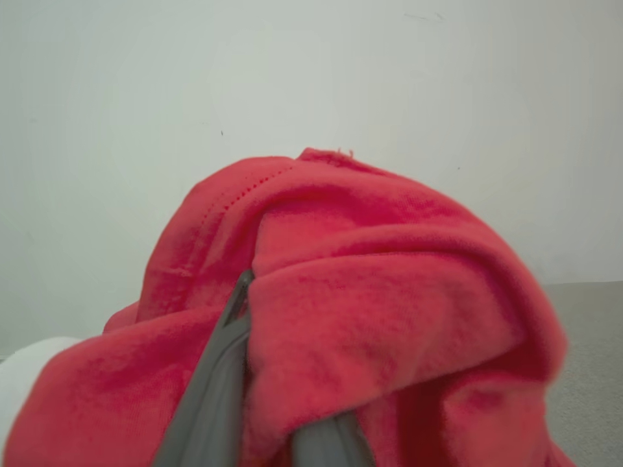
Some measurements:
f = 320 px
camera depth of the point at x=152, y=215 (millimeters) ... 657
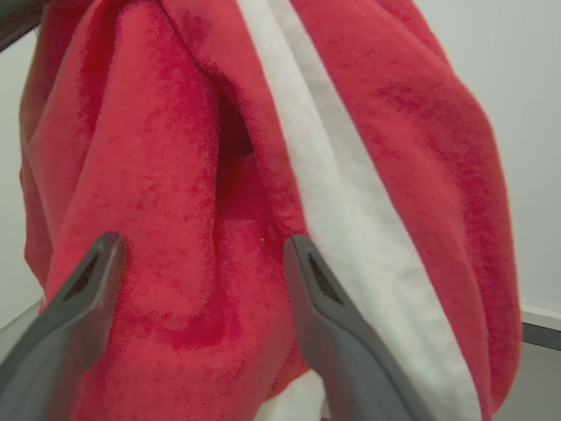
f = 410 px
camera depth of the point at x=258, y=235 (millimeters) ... 110
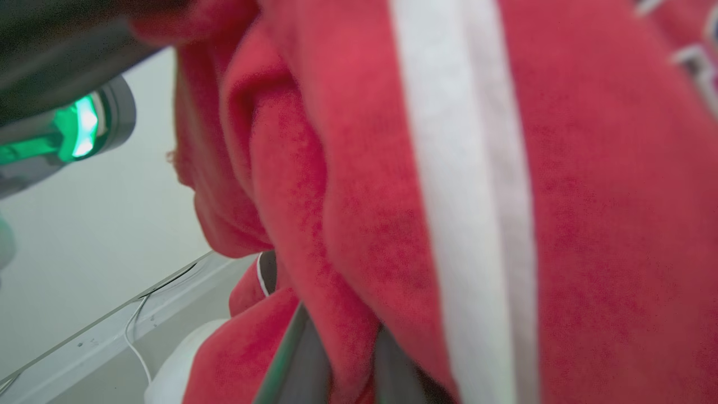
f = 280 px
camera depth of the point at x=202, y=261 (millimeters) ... 707
